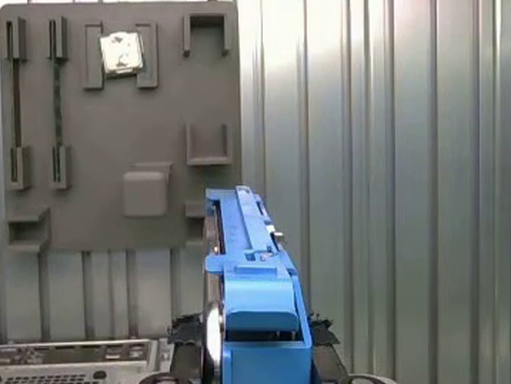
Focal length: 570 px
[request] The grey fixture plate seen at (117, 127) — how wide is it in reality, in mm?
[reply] about 204mm
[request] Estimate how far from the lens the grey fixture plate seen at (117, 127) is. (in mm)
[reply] about 493mm
